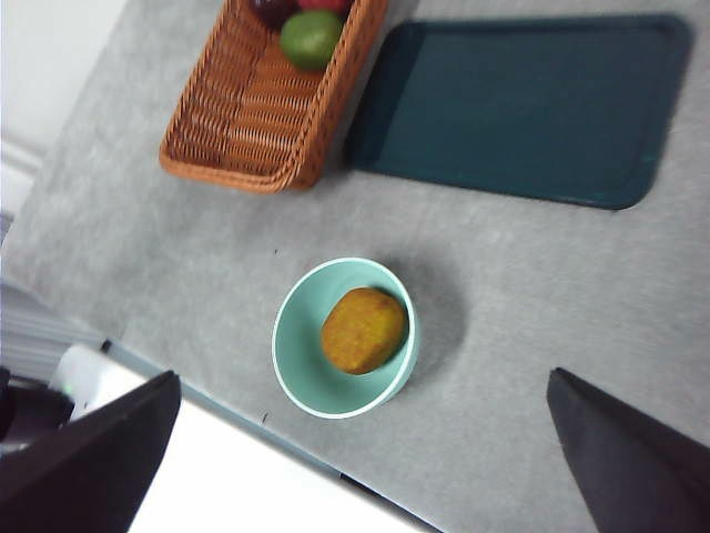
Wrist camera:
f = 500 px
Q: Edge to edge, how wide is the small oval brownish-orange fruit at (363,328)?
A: It's about 2.3 in across.
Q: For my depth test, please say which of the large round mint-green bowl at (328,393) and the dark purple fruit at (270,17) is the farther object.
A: Farther: the dark purple fruit
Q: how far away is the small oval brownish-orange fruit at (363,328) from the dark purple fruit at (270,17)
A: I get 14.2 in.
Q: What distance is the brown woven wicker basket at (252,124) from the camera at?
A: It's roughly 21.6 in from the lens.
